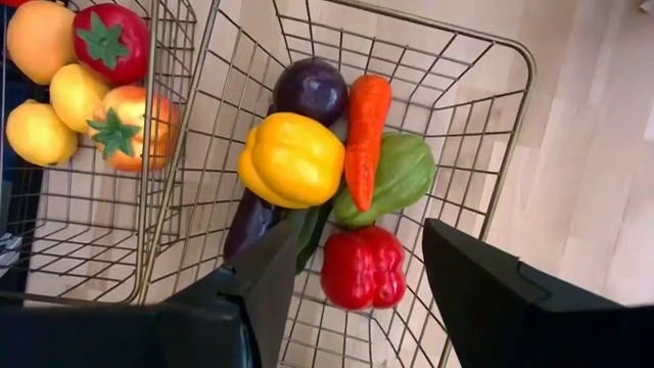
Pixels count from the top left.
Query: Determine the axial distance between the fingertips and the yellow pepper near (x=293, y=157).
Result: about 149mm
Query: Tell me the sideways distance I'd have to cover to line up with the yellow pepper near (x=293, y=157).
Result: left: 35mm
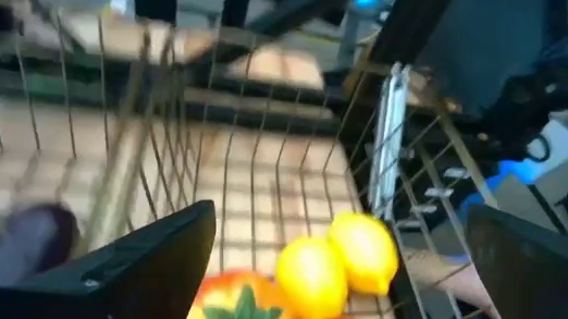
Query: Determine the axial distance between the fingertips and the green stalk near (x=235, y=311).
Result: about 50mm
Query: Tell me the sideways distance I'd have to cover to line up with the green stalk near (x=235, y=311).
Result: left: 49mm
